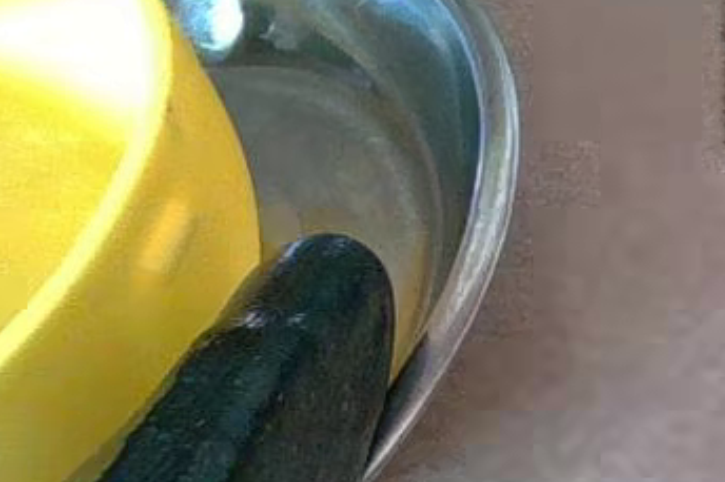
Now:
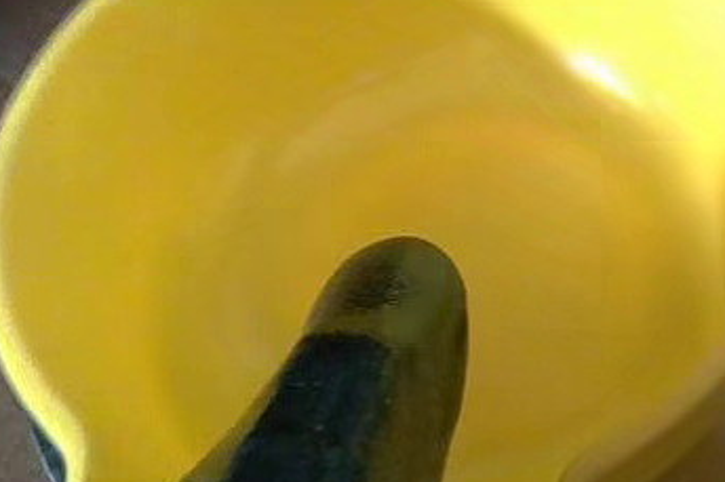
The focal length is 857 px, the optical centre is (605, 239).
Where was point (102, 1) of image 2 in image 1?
out of view
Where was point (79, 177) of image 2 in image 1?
out of view
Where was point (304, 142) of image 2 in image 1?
out of view
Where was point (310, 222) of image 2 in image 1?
out of view
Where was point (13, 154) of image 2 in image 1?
out of view
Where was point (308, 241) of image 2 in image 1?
out of view
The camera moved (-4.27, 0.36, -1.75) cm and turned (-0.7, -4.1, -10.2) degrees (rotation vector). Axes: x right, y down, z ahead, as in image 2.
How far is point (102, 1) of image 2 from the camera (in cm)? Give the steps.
Match in image 1: out of view, so can't triangulate
Depth by eye ≈ 13.3 cm
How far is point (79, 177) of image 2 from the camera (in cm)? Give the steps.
Match in image 1: out of view, so can't triangulate
Depth by eye ≈ 13.1 cm
